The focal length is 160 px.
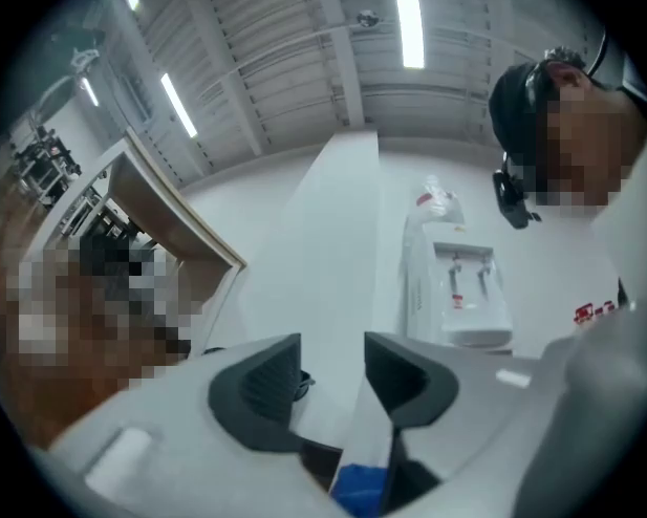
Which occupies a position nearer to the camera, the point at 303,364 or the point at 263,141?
the point at 303,364

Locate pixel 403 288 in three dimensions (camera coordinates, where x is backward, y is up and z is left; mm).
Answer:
(-675, -138, -365)

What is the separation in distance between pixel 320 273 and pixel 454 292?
44.8 centimetres

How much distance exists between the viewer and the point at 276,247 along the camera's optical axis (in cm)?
69.4

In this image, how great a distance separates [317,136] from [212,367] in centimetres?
285.8

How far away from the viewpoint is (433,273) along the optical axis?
0.425m

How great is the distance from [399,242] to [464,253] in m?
0.389

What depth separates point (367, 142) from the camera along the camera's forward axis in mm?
1363

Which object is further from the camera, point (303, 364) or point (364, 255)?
point (364, 255)

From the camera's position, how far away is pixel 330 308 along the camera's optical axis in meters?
0.481

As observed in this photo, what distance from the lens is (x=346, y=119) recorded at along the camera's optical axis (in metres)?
1.819

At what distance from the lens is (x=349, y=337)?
1.382 feet

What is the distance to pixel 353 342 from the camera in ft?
1.351

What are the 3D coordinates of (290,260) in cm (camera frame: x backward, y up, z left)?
(-63.1, -0.6, 13.1)

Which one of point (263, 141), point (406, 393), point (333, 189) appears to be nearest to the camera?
point (406, 393)

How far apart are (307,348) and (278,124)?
2.961 metres

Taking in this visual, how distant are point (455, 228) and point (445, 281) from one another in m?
0.219

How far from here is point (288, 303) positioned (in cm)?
51.5

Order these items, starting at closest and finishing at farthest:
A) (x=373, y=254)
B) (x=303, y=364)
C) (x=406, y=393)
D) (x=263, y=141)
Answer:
(x=406, y=393) → (x=303, y=364) → (x=373, y=254) → (x=263, y=141)

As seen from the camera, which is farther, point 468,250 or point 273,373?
point 468,250

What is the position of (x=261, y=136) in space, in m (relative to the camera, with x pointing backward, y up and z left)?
(-2.193, 2.078, 1.052)

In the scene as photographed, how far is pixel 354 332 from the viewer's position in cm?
42.7

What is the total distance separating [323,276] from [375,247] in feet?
0.744
